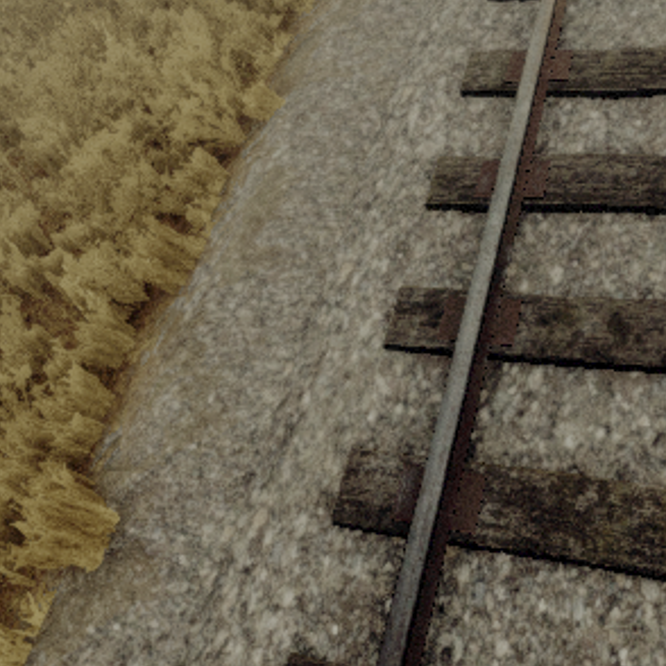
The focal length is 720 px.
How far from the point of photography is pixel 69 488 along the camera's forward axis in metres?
3.93

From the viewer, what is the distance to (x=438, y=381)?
144 inches

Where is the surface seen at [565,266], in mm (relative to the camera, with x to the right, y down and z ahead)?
(1245, -341, 3848)

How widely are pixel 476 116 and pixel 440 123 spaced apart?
23cm

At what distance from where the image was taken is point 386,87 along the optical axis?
538 centimetres

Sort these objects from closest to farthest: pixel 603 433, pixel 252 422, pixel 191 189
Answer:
pixel 603 433 < pixel 252 422 < pixel 191 189

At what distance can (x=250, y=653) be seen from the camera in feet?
10.2

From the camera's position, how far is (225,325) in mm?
4479

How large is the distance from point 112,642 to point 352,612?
49.6 inches

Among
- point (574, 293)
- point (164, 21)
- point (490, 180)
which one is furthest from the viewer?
point (164, 21)

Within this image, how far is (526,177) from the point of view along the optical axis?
13.7 feet

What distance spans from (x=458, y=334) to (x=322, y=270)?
128 centimetres

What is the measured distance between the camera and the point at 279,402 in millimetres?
4035

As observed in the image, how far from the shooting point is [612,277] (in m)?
3.73

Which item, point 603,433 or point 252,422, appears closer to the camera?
point 603,433

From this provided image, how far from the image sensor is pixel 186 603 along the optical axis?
349 cm

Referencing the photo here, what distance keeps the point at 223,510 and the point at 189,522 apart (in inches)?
7.5

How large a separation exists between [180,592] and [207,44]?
14.4 feet

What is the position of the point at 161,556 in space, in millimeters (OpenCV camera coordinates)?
(-871, 1158, 3682)

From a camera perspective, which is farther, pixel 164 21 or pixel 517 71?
pixel 164 21

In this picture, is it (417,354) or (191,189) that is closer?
(417,354)

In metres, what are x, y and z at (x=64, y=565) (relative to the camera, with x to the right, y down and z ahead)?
(-1.35, 1.19, 3.65)

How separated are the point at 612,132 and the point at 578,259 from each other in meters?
0.97
